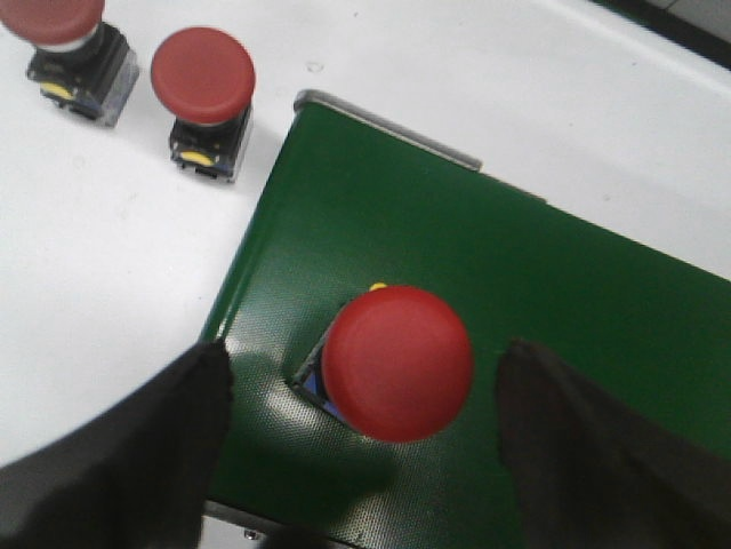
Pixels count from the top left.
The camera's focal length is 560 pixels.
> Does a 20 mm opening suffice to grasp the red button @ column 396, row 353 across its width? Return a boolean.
False
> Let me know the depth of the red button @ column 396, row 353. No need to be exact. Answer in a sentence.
It's about 124 mm away.
